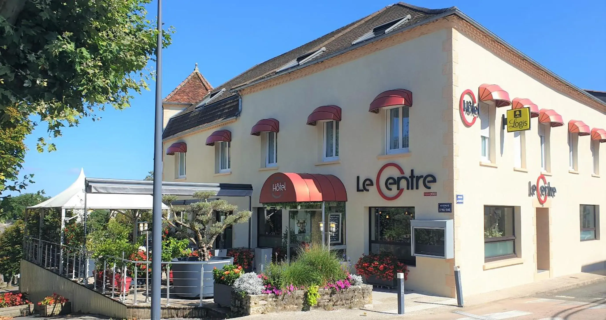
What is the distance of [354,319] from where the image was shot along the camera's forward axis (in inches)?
387

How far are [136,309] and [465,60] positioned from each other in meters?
10.4

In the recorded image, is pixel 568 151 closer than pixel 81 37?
No

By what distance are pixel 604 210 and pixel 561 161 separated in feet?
13.9

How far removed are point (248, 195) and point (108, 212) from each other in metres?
7.89

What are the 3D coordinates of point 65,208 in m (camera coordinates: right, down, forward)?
(-8.50, 1.74, 17.89)

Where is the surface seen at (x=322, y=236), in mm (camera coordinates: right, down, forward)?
(591, 2301, 15000)

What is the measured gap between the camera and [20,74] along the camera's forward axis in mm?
8289

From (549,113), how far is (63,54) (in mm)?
14632

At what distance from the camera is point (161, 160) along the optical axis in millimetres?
9312

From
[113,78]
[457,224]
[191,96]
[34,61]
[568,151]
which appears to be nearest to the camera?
[34,61]

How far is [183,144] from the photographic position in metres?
25.9

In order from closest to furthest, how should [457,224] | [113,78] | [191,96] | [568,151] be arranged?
[113,78] → [457,224] → [568,151] → [191,96]

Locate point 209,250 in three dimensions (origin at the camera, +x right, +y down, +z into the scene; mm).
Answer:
(-2651, 2576, 14188)

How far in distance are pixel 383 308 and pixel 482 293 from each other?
3.59m

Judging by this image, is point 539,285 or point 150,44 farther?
point 539,285

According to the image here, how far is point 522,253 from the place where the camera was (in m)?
15.0

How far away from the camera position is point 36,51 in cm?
854

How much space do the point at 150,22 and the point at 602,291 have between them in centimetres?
1421

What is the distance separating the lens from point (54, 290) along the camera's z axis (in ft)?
55.7

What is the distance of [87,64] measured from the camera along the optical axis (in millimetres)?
8953

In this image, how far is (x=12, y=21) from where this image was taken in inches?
314
